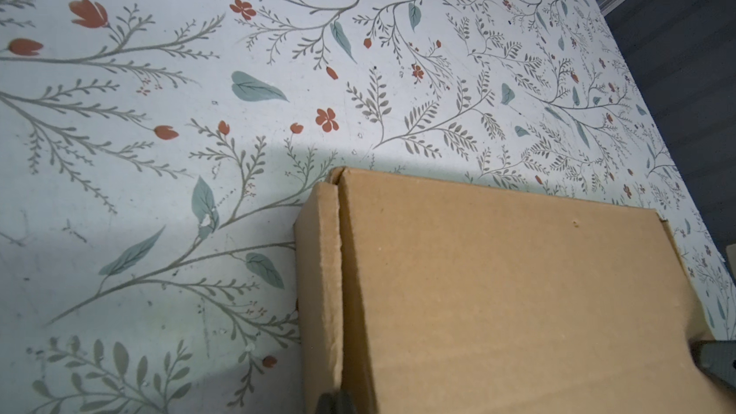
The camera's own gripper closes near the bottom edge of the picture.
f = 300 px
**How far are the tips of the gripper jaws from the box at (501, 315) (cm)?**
9 cm

